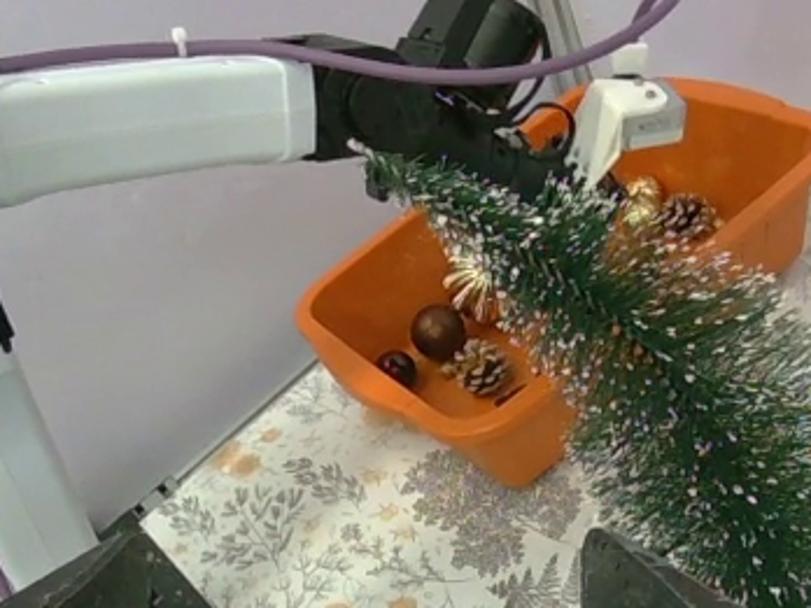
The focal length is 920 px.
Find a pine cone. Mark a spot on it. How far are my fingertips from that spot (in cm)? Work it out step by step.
Where the fingertips would meet: pixel (359, 560), depth ≈ 14.9 cm
Pine cone: pixel (690, 220), depth ≈ 76.7 cm
Forward = object depth − fingertip depth = 76.7 − 14.9 = 61.8 cm
Right of the fingertips ≈ 27.2 cm
Down from the fingertips ≈ -20.6 cm
Total distance = √(forward² + right² + down²) = √(61.8² + 27.2² + (-20.6)²) = 70.6 cm
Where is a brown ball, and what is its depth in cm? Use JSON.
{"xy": [436, 331], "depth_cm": 78.1}
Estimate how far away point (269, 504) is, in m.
0.789
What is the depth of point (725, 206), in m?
0.773
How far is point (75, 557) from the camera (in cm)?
53.3
